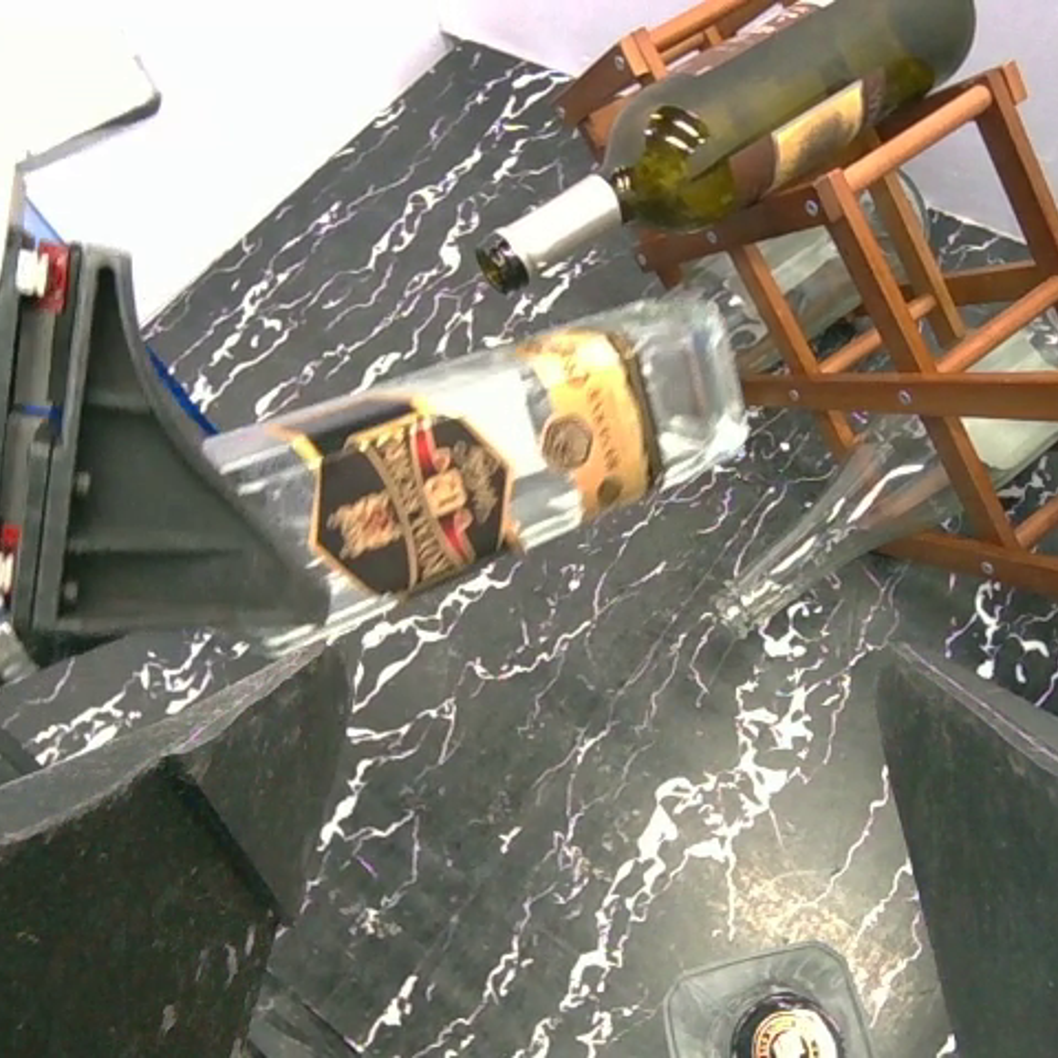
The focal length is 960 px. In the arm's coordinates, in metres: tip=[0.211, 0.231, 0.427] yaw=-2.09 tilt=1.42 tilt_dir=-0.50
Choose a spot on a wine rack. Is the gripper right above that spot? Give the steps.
Wine rack: pixel (920, 393)
Spot straight below the gripper: (707, 983)
Offset right in the image ≈ 0.123 m
Offset up in the image ≈ 0.241 m
Image right, in the arm's axes = (cos(yaw), sin(yaw)) = (cos(-2.09), sin(-2.09)) = (-0.496, -0.868)
Image up, in the arm's axes = (-sin(yaw), cos(yaw)) = (0.868, -0.496)
Move = offset right × image right + offset up × image up = 0.123 × (-0.496, -0.868) + 0.241 × (0.868, -0.496) = (0.148, -0.226) m
Goal = tip + move = (0.211, 0.231) + (0.148, -0.226) = (0.359, 0.005) m
Length of the move = √(0.148² + (-0.226)²) = 0.270 m
Lined up (within 0.02 m)? 0.270 ≥ 0.02, so no
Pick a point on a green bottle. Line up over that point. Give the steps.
Green bottle: pixel (790, 91)
Spot straight below the gripper: (707, 983)
Offset right in the image ≈ 0.069 m
Offset up in the image ≈ 0.362 m
Image right, in the arm's axes = (cos(yaw), sin(yaw)) = (cos(-2.09), sin(-2.09)) = (-0.496, -0.868)
Image up, in the arm's axes = (-sin(yaw), cos(yaw)) = (0.868, -0.496)
Move = offset right × image right + offset up × image up = 0.069 × (-0.496, -0.868) + 0.362 × (0.868, -0.496) = (0.280, -0.239) m
Goal = tip + move = (0.211, 0.231) + (0.280, -0.239) = (0.491, -0.008) m
Length of the move = √(0.280² + (-0.239)²) = 0.368 m
Lined up already (within 0.02 m)? 0.368 ≥ 0.02, so no
